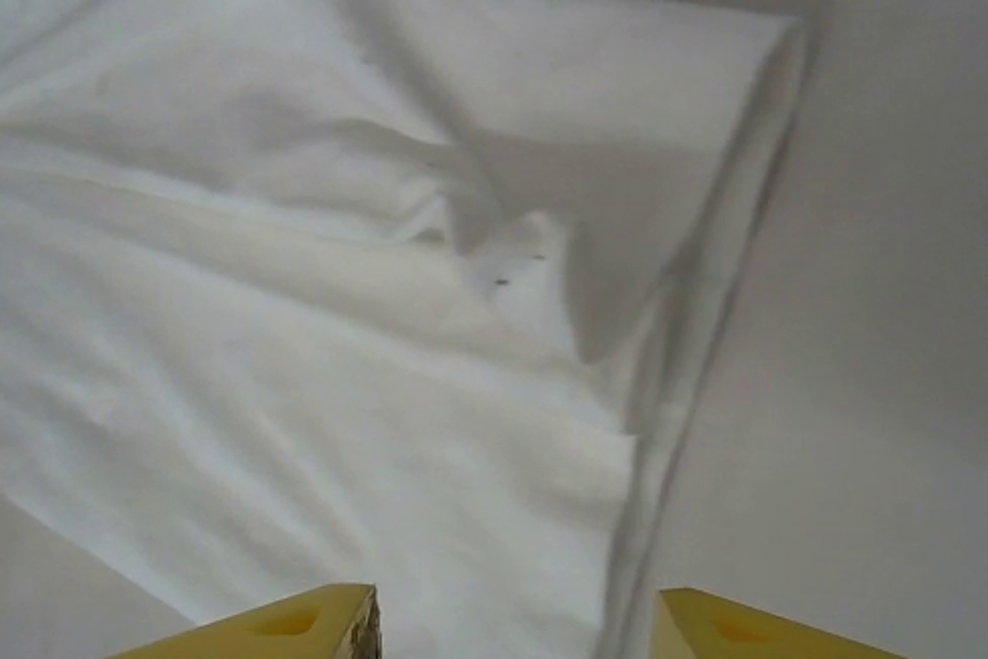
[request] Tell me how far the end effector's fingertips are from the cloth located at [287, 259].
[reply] 168 mm
